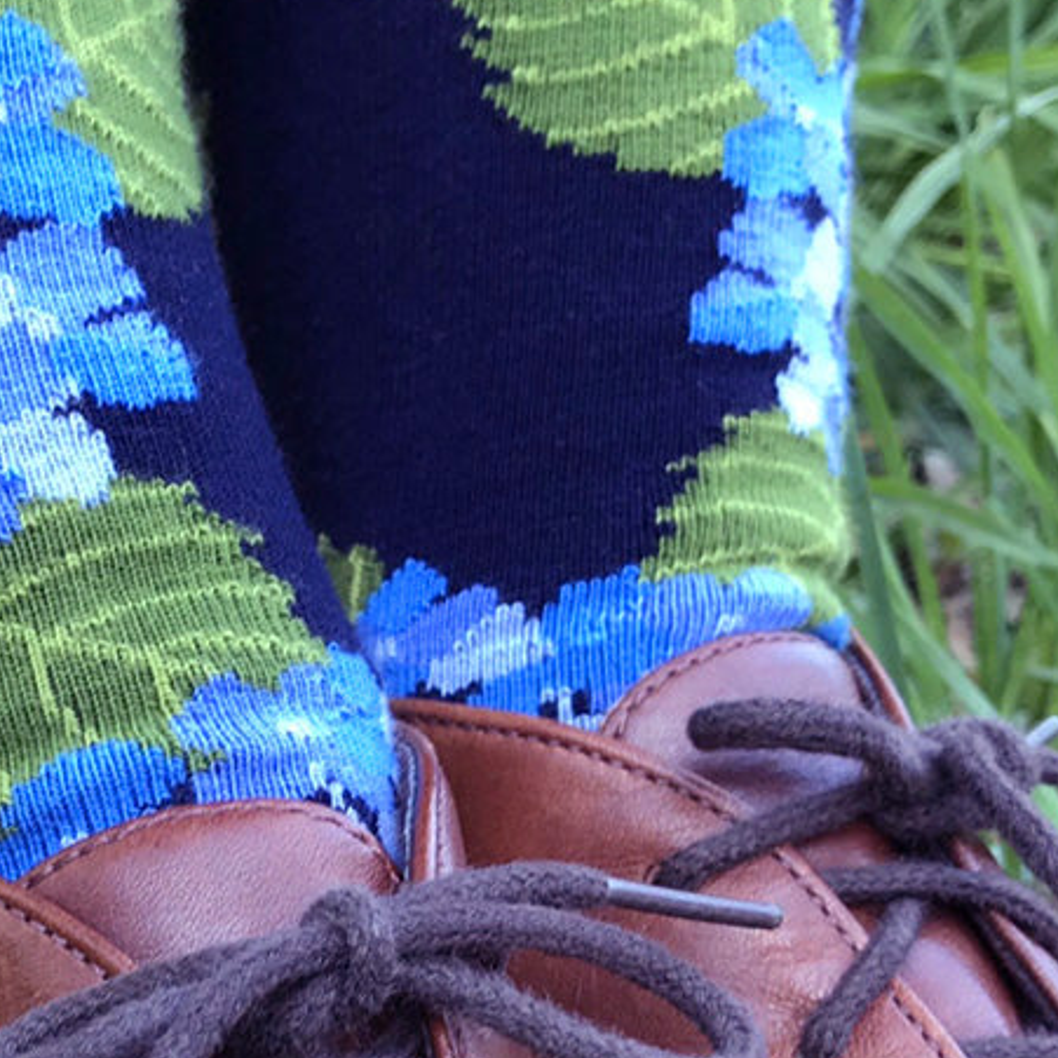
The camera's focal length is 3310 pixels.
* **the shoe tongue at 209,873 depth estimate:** 362 millimetres
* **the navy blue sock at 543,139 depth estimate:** 435 millimetres
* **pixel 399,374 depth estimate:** 441 millimetres
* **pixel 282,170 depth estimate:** 458 millimetres
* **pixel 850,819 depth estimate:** 398 millimetres
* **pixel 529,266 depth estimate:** 433 millimetres
